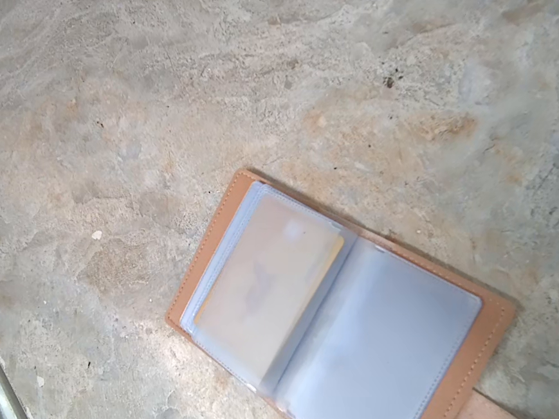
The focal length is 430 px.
The scene depth at the surface at (428, 234) is 242 mm.
The estimated distance from the surface at (70, 80) to the surface at (277, 148) is 203 mm.
Between the surface at (485, 177) and the surface at (277, 148), the one that comes first in depth is the surface at (485, 177).
Of the surface at (466, 138) and the surface at (316, 24), the lower depth value goes to the surface at (466, 138).
The surface at (188, 108) has a depth from the camera of 306 mm.
